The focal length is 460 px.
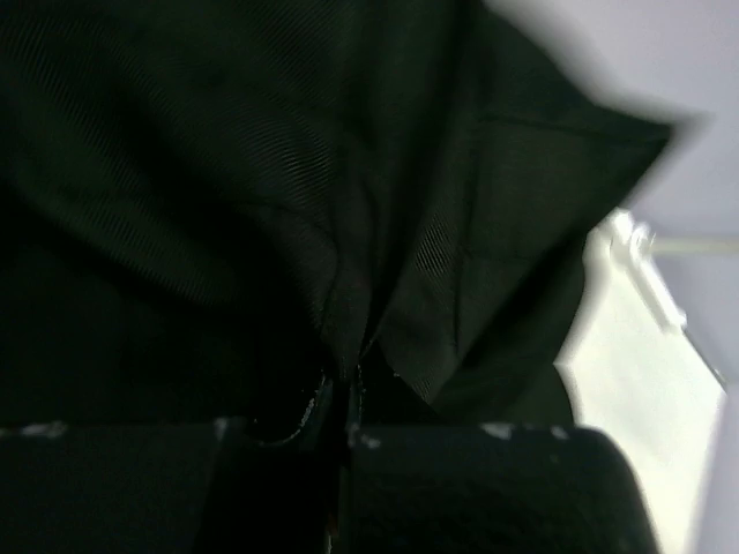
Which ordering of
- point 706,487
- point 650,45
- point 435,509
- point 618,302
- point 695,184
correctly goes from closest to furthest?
point 435,509
point 650,45
point 695,184
point 618,302
point 706,487

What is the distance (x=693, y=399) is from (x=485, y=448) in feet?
3.226

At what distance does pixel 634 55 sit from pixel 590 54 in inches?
1.63

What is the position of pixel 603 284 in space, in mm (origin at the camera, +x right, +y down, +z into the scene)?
(325, 3, 622)

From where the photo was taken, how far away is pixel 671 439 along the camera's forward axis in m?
0.751

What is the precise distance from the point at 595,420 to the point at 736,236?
11.85 inches

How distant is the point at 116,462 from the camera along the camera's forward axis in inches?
1.25

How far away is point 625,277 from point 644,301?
0.072 metres

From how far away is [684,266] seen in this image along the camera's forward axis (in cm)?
67.3

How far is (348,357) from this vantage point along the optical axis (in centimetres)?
11.1

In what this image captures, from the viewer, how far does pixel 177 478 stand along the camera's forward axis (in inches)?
1.22

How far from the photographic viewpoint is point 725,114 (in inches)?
18.03

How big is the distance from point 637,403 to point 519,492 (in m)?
0.782

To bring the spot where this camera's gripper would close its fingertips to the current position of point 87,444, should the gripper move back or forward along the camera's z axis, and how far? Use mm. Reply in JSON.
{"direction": "back", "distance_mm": 117}

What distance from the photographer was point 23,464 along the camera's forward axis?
0.032m

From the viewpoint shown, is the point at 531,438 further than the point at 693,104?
No

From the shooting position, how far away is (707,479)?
2.766ft

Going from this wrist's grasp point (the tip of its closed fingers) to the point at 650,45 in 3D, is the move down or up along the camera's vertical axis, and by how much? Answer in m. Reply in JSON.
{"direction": "up", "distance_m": 0.247}

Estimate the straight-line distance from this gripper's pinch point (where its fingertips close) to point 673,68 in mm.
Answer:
483

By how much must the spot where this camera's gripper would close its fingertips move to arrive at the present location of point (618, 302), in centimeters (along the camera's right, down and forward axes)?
(36.4, 1.3, 49.5)

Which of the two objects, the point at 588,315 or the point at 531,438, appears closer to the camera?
the point at 531,438

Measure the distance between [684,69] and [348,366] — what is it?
0.513 meters

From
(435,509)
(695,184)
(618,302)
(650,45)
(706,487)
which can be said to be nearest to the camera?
(435,509)

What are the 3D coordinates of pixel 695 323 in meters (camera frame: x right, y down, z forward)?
(0.573, 0.072, 0.782)

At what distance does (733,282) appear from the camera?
25.57 inches

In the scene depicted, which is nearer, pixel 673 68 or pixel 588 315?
pixel 673 68

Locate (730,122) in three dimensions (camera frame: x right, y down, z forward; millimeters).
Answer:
(375, -164, 463)
